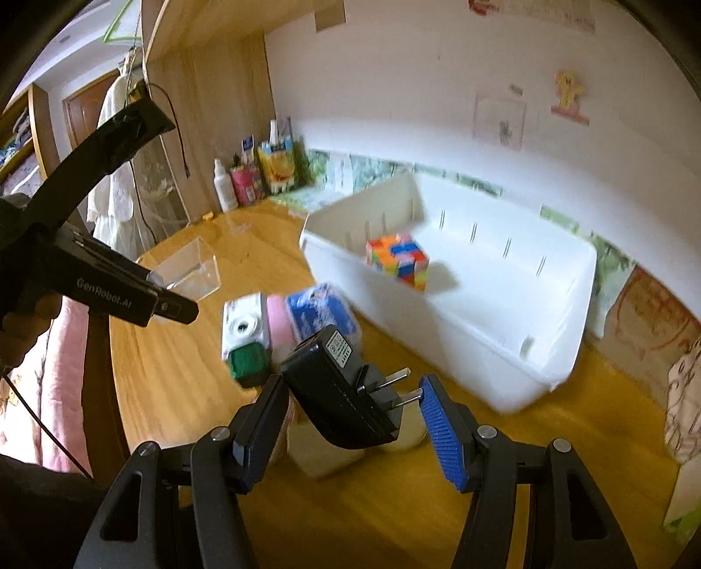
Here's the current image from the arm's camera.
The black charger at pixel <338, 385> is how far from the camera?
Estimated at 4.0 inches.
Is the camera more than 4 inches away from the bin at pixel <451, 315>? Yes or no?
Yes
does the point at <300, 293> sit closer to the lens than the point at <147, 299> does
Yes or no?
No
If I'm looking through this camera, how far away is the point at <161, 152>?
Roughly 17.3 inches from the viewpoint.
